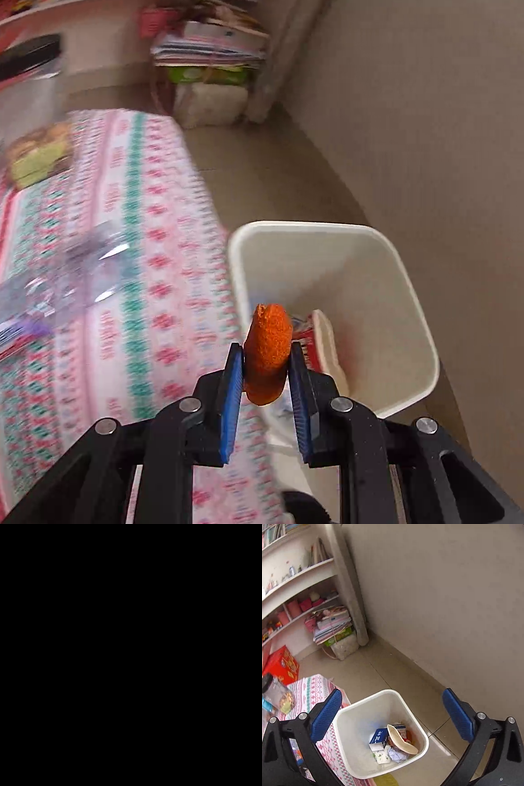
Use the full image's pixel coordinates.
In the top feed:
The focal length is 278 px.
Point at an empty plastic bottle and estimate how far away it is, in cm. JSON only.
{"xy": [46, 293], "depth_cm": 19.2}
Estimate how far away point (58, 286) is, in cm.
19.8
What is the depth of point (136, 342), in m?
0.204
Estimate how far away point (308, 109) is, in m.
0.732
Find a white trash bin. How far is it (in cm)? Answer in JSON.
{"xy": [404, 281], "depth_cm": 32.3}
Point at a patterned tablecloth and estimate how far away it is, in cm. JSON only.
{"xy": [164, 239], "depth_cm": 25.6}
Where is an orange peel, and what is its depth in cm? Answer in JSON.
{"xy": [268, 353], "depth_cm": 10.6}
